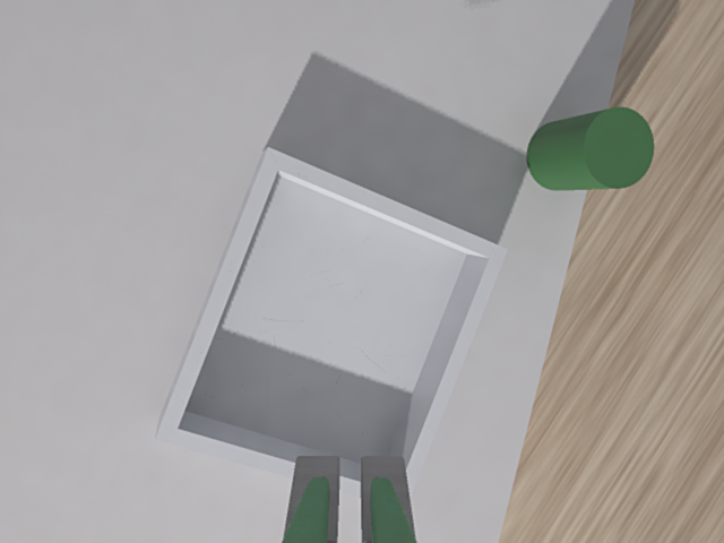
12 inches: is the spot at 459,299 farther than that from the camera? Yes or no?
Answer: no
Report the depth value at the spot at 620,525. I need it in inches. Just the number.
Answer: 11.2
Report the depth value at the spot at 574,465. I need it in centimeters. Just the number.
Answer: 27.6
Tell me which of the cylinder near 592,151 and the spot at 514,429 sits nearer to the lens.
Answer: cylinder near 592,151
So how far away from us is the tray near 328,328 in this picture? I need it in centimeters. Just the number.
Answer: 23.8
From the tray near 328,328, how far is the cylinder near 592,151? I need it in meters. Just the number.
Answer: 0.113
